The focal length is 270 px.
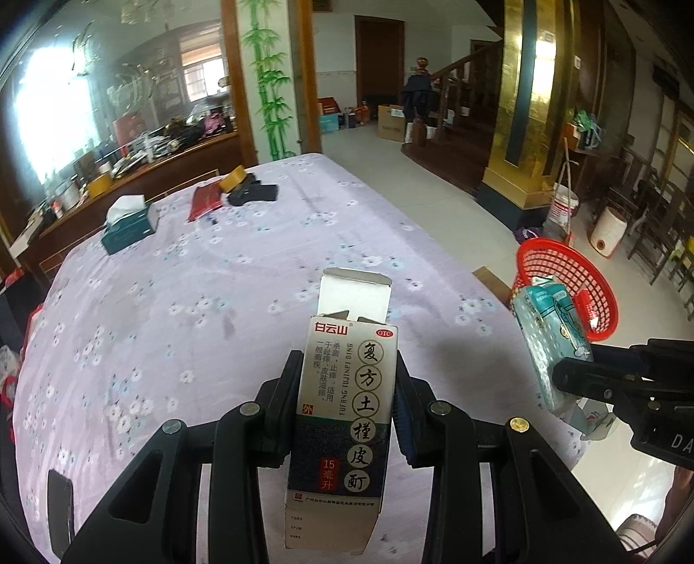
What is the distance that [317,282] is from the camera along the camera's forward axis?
0.351 meters

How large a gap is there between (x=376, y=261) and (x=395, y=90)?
494.8 cm

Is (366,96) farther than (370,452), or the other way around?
(366,96)

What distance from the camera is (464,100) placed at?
2.407m

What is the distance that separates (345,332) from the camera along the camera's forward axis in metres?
0.097

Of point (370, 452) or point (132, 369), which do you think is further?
point (132, 369)

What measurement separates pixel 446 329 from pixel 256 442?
0.259 meters

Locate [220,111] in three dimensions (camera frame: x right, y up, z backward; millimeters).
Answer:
(-449, 634, -723)

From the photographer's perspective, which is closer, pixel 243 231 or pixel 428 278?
pixel 428 278

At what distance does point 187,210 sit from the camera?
531 millimetres

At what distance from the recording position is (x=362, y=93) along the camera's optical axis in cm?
367.9

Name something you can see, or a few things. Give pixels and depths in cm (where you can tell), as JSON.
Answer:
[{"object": "empty medicine box", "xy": [347, 417], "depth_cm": 8.4}, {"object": "black phone", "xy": [59, 516]}, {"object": "black pouch", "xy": [254, 195], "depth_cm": 52.2}, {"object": "tape roll", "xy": [230, 178], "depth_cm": 55.2}, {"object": "red packet", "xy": [206, 202], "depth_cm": 51.5}, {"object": "teal tissue box", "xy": [128, 226], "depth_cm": 43.6}]

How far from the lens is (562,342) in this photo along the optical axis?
0.102 meters

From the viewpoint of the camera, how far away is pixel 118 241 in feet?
1.436

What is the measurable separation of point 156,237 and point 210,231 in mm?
153

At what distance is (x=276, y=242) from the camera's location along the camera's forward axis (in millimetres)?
417

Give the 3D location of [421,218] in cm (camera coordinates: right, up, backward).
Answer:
(54.2, 49.8, -180.7)

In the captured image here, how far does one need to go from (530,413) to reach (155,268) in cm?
58.9
